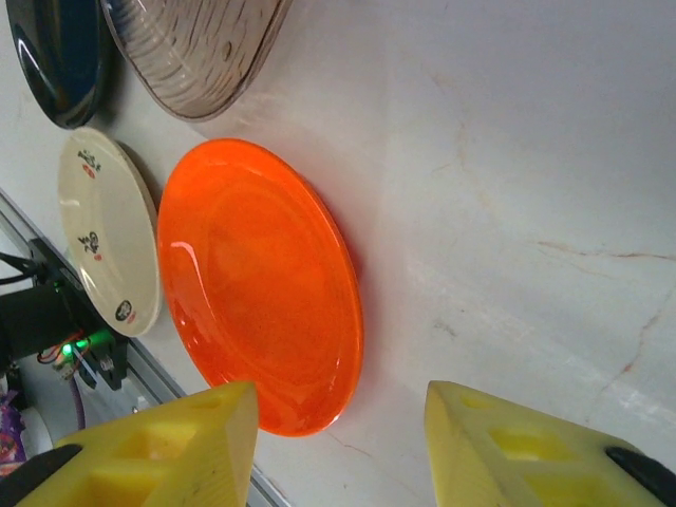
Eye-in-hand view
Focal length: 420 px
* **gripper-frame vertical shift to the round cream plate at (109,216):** Down: 5 centimetres
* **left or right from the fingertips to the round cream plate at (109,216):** Left
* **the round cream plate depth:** 32 centimetres
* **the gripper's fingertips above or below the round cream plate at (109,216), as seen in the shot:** Below
